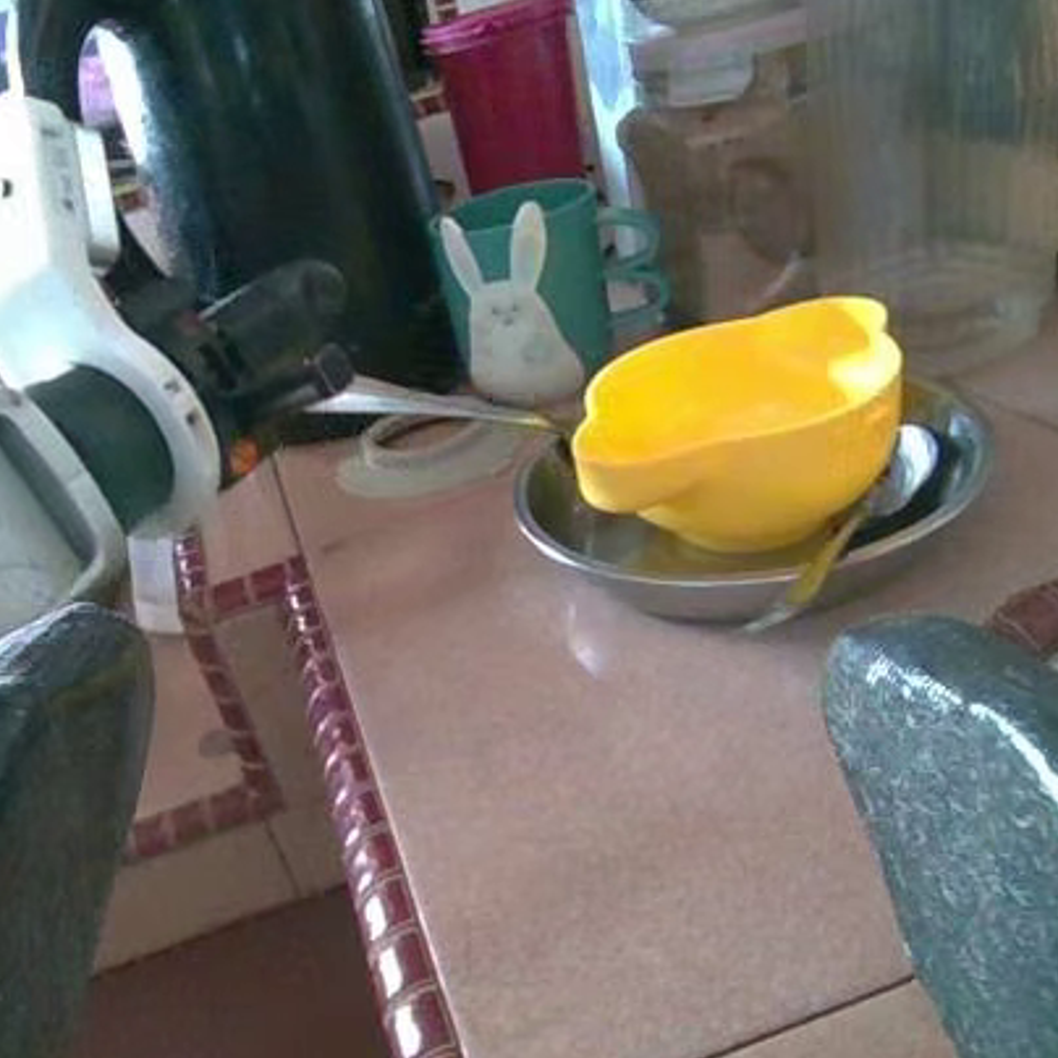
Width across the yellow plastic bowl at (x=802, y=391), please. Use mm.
103 millimetres

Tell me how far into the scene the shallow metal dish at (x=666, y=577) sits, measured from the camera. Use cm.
33.2 centimetres

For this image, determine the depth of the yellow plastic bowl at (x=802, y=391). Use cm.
37.8 centimetres

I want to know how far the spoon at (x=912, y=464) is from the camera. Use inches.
13.8 inches

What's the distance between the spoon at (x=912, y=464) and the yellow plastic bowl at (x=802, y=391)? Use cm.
4.9 centimetres

